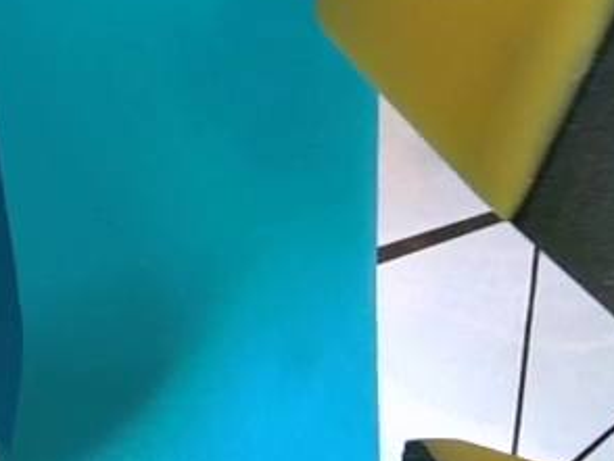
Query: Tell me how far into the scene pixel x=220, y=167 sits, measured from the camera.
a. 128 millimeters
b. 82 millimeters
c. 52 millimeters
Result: a. 128 millimeters
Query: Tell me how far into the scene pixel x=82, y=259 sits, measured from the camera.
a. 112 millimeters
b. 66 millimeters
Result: a. 112 millimeters
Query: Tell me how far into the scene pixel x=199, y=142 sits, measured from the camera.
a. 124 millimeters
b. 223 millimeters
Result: a. 124 millimeters
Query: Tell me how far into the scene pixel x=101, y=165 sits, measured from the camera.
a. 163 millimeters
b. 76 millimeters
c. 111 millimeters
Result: c. 111 millimeters
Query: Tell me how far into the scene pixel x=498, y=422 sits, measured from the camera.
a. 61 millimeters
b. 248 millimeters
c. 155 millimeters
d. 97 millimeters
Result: b. 248 millimeters
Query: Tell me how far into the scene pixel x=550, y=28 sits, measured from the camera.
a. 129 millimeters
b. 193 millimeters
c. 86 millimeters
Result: c. 86 millimeters
